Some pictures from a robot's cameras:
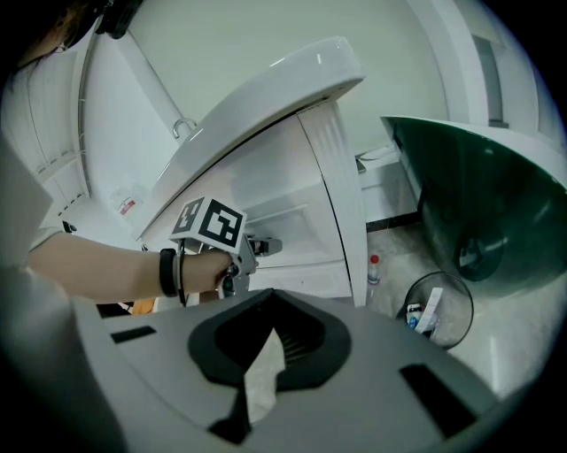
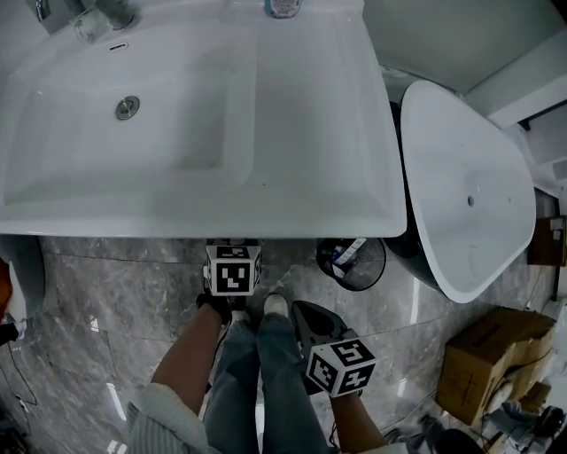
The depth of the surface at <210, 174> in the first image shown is 21.4 cm.
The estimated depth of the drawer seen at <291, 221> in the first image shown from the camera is 24.6 cm.
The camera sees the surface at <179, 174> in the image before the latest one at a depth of 17.8 cm.
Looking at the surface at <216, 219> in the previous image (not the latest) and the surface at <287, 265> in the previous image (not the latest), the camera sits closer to the surface at <216, 219> in the previous image (not the latest).
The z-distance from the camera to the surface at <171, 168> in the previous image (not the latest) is 17.4 cm.
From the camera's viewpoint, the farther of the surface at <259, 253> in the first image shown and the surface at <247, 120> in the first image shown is the surface at <259, 253> in the first image shown.
